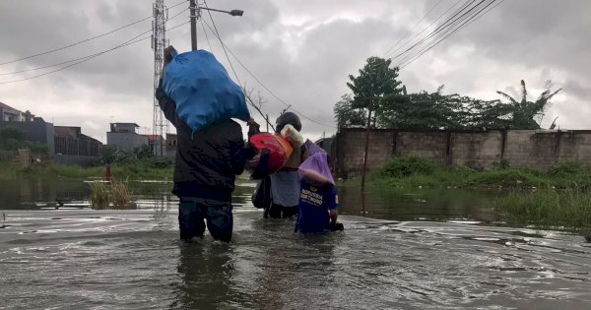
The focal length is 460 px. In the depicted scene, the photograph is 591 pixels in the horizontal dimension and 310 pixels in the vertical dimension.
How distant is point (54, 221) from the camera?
659 centimetres

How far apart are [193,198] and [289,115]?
83.9 inches

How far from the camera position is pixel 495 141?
25438 mm

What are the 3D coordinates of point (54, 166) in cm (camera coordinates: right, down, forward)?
(-1476, 72, 2805)

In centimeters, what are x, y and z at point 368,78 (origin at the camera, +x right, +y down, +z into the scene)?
(608, -637, 3794)

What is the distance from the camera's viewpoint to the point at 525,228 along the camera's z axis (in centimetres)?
693

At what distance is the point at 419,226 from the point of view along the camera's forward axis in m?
7.01

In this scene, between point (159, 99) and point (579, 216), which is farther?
point (579, 216)

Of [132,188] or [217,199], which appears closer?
[217,199]

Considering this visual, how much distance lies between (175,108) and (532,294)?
3.47 metres

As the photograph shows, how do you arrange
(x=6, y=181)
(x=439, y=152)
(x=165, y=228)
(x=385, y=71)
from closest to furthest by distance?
(x=165, y=228) < (x=6, y=181) < (x=439, y=152) < (x=385, y=71)

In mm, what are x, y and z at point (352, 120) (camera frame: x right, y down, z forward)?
(4853, -2954, 39219)

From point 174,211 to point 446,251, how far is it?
539 cm

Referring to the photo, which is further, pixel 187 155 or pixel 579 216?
pixel 579 216

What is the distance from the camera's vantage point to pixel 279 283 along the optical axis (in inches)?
132

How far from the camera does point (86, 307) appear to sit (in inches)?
107

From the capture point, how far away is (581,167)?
76.0 feet

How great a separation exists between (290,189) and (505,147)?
2209 cm

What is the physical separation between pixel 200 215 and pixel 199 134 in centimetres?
80

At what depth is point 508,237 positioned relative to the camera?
19.7ft

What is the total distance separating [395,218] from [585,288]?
15.5 feet

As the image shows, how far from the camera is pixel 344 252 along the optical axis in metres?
4.65

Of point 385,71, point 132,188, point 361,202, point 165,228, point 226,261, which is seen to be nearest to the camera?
point 226,261
